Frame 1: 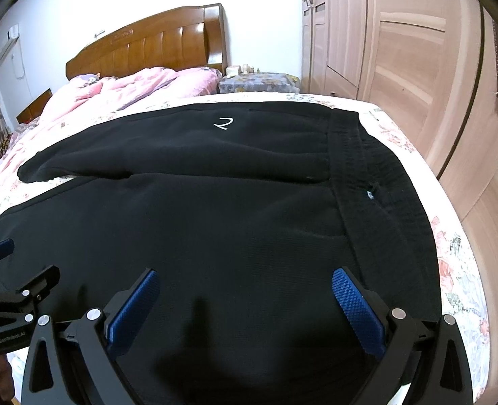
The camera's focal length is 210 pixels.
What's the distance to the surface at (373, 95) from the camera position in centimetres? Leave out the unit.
43
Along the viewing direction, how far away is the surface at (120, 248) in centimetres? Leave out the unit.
15
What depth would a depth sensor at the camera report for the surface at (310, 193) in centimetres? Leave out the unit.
18
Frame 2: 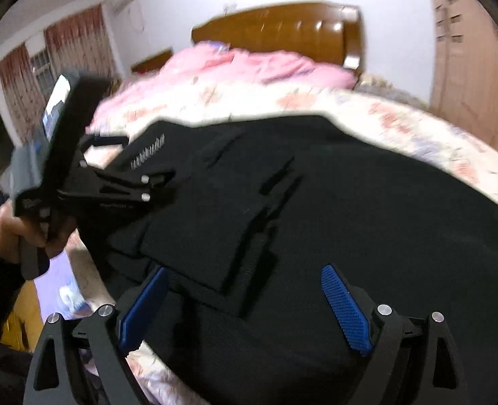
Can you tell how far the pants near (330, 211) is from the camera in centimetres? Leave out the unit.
15
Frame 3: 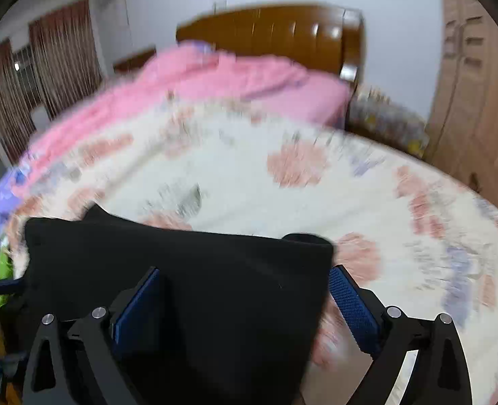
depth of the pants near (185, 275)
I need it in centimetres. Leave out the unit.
13
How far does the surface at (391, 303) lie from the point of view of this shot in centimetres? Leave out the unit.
14
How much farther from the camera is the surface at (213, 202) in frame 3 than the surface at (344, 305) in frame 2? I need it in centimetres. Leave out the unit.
17
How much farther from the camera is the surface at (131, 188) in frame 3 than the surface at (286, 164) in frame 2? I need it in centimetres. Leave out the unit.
12
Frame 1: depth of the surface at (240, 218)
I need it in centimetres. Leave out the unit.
16
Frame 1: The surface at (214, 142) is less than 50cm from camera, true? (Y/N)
Y.
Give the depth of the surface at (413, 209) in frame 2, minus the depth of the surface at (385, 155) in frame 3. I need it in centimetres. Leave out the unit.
-16
